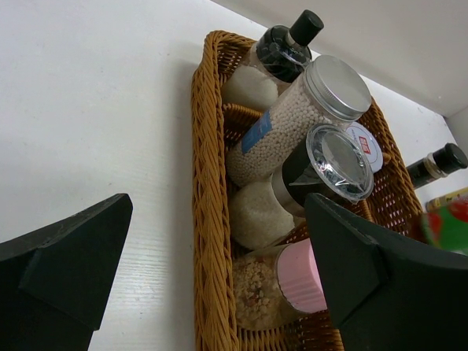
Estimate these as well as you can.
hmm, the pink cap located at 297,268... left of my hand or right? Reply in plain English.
That's right.

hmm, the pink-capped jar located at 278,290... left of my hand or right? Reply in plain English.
That's right.

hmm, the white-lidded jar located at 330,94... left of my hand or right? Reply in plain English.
That's right.

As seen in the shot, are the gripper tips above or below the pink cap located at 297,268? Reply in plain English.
The gripper tips appear above the pink cap located at 297,268 in the shot.

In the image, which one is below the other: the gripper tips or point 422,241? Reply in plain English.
Point 422,241 appears below the gripper tips in the image.

